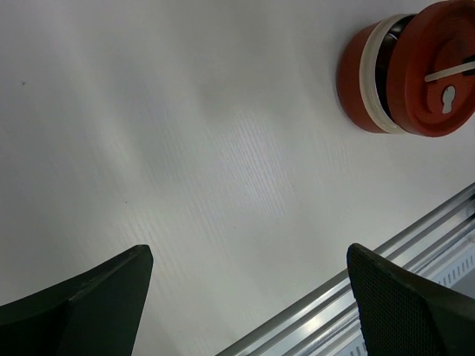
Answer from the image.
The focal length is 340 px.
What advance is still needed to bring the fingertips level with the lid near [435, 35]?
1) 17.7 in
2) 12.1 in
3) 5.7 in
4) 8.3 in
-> 4)
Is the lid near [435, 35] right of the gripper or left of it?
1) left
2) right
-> 2)
